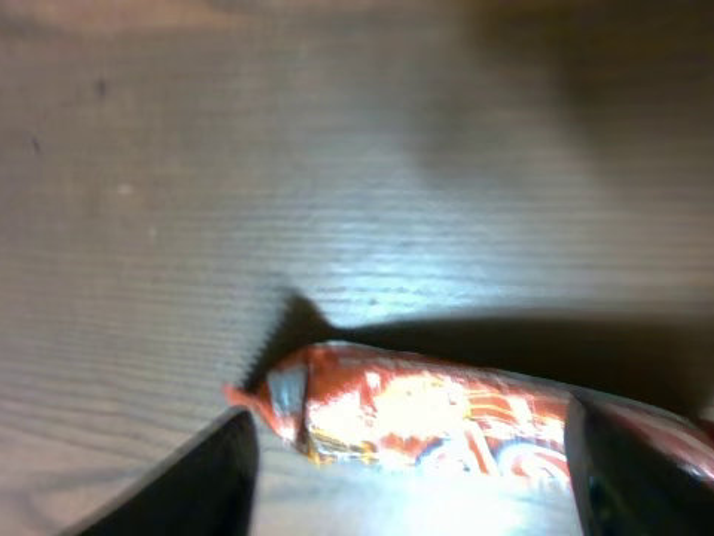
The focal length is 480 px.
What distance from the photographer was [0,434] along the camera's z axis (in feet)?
0.832

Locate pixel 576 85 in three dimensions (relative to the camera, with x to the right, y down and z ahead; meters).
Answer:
(0.064, -0.053, 0.134)

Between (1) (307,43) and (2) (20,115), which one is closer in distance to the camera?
(1) (307,43)

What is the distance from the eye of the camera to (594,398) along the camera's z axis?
149 mm

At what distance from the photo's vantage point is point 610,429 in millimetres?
75

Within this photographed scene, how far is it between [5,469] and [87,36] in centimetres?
22.3

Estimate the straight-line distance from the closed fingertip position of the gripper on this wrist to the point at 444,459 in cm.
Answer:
7.8

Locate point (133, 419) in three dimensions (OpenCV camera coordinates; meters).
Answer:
(-0.100, 0.068, 0.227)

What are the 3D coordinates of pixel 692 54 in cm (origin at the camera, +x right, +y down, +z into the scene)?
(9.2, -5.9, 12.4)

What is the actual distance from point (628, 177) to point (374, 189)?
0.079m

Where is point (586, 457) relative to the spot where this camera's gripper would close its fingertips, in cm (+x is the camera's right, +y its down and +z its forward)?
(3.0, -0.3, -1.7)

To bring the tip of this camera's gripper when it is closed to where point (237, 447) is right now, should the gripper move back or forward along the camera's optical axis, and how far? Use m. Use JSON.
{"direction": "back", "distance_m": 0.017}

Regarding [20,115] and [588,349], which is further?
[20,115]

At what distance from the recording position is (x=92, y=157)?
7.29 inches

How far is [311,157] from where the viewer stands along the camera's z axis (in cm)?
16.3

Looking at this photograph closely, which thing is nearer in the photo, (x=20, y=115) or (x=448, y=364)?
(x=448, y=364)

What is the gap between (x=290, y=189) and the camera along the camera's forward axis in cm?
16.9

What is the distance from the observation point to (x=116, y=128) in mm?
179

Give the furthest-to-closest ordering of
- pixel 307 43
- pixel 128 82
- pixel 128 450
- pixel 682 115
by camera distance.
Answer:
pixel 128 450 → pixel 128 82 → pixel 307 43 → pixel 682 115

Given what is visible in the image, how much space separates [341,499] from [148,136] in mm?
165

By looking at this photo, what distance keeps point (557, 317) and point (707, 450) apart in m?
0.057

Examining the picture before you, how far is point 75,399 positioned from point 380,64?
20.2cm

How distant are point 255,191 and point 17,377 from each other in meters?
0.158

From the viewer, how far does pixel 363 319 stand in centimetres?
17.8

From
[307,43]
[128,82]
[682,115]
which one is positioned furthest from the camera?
[128,82]

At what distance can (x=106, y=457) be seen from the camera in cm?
24.0

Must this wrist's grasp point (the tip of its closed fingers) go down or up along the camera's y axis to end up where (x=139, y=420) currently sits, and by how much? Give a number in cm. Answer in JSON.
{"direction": "down", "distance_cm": 3.4}
